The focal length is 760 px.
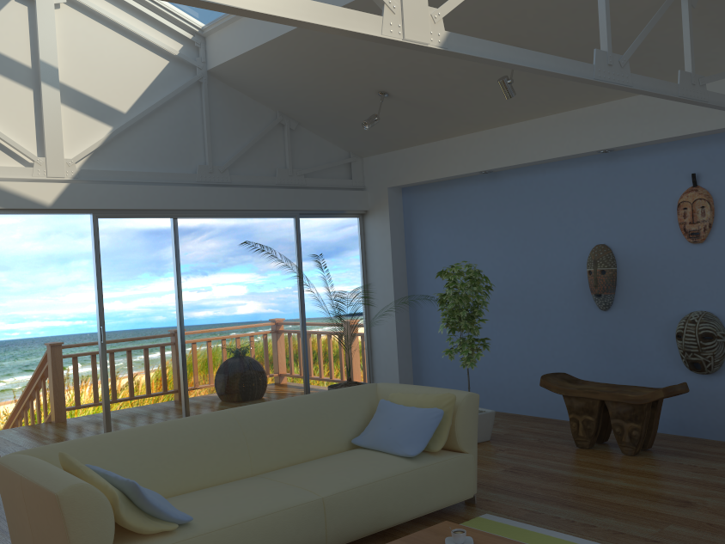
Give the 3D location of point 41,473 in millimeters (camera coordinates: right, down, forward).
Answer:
(-1304, 817, 3072)

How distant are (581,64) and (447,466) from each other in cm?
219

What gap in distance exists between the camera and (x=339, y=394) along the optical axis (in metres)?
4.69

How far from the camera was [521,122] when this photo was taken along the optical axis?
6457mm

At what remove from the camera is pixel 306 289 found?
685 cm

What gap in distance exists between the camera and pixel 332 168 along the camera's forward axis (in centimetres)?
779

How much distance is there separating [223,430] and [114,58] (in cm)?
369

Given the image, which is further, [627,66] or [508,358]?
[508,358]

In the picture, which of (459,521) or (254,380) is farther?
(254,380)

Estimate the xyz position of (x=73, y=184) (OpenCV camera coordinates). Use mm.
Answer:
(-2265, -686, 5941)

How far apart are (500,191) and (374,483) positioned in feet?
12.4

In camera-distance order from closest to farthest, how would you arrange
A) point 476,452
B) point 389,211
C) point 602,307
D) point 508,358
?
point 476,452 → point 602,307 → point 508,358 → point 389,211

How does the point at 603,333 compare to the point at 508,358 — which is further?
the point at 508,358

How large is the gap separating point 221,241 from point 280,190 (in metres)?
0.79

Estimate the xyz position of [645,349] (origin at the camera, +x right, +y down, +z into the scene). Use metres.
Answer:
(2.19, 0.60, 5.93)

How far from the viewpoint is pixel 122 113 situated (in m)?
6.33

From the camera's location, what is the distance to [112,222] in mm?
6209

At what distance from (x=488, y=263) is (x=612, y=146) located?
5.51 ft

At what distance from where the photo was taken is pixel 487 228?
7047 mm

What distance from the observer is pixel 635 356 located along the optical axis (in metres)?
6.00

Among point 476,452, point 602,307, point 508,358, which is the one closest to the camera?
point 476,452

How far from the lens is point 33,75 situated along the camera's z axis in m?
5.87

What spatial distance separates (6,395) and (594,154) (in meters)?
9.67
